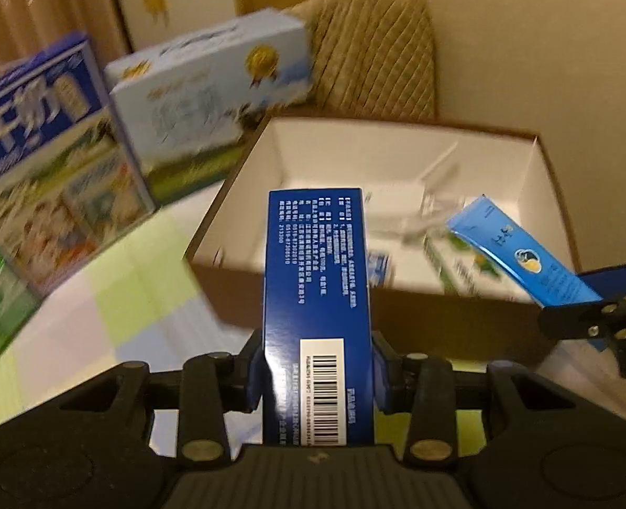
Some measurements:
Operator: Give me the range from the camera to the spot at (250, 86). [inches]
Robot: 19.1
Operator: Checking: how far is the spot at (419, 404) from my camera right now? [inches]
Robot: 3.0
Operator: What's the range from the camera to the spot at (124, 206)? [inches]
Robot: 19.3
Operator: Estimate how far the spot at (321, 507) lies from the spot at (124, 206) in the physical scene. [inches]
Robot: 20.6
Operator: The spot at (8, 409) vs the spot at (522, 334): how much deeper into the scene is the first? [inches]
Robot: 2.3
